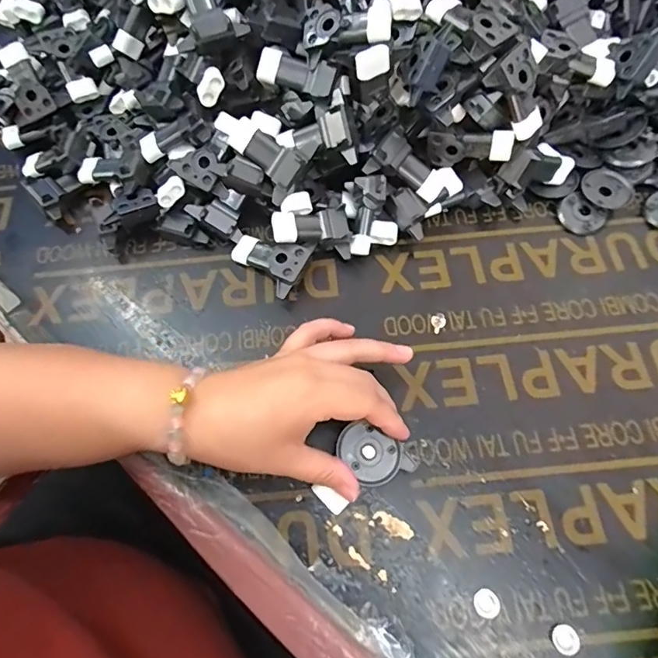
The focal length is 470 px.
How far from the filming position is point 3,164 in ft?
1.400

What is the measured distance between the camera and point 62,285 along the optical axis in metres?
0.394

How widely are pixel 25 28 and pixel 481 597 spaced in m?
0.633

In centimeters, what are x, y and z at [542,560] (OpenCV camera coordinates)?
(14.0, 15.1, 33.5)

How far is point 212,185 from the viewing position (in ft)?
1.248

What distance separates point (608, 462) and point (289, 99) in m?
0.367

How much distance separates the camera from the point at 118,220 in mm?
379

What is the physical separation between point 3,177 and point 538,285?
0.499 m

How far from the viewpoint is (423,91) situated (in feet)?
1.130

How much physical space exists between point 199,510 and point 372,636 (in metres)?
0.136

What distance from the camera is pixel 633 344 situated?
38.7 centimetres

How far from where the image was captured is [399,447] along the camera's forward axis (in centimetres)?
33.3

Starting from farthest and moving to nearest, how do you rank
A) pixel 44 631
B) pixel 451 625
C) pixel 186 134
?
pixel 186 134 → pixel 451 625 → pixel 44 631

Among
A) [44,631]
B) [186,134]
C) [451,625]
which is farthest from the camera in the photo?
[186,134]

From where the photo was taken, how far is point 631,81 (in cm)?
39.2

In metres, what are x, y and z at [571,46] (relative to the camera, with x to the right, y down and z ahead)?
(0.199, -0.234, 0.383)

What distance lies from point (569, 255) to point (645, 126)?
133mm

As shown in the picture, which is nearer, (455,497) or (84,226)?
(455,497)

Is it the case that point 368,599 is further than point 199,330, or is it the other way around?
point 199,330

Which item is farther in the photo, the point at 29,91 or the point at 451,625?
the point at 29,91

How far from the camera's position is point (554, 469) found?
35.5 cm

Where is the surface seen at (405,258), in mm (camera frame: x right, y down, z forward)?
(65, -63, 411)

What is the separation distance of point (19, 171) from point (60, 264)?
0.368 feet
